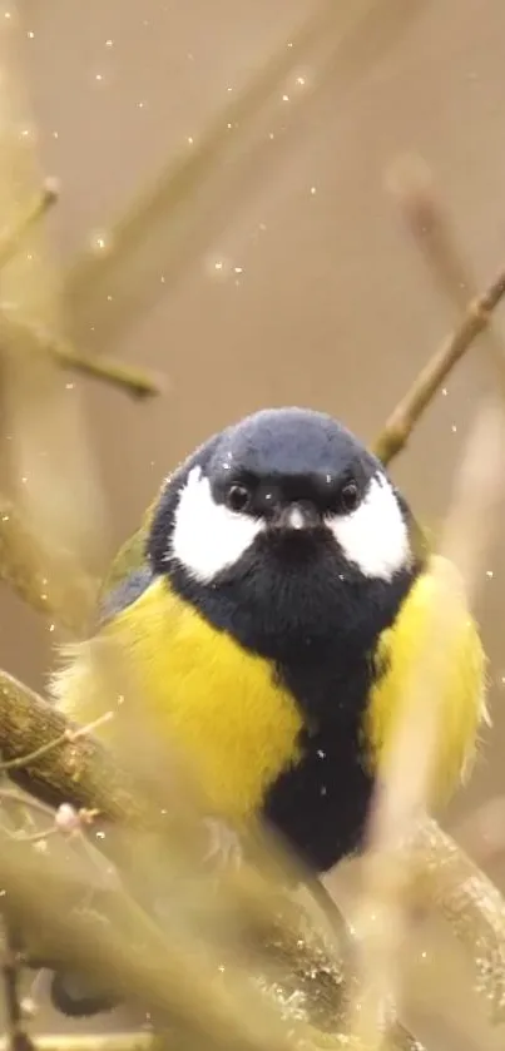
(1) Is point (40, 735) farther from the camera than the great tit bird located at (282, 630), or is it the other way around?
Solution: The great tit bird located at (282, 630).
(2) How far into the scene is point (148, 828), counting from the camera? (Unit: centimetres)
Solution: 38 cm.
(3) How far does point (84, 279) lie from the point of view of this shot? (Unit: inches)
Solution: 16 in.
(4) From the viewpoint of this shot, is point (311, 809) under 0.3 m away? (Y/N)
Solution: N.
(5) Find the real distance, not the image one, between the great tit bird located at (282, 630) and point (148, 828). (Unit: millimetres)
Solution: 76 mm.
